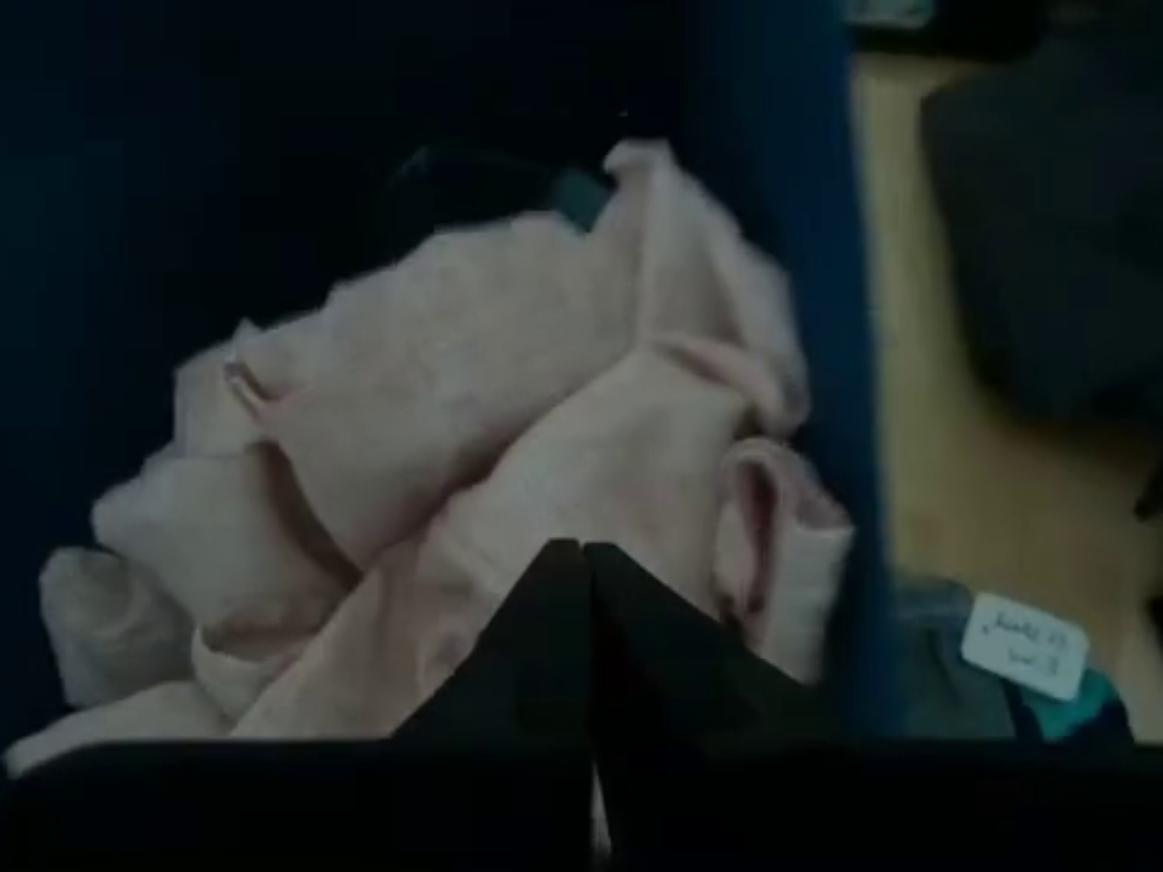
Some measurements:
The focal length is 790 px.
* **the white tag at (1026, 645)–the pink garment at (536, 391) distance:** 11 inches
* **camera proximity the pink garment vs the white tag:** the pink garment
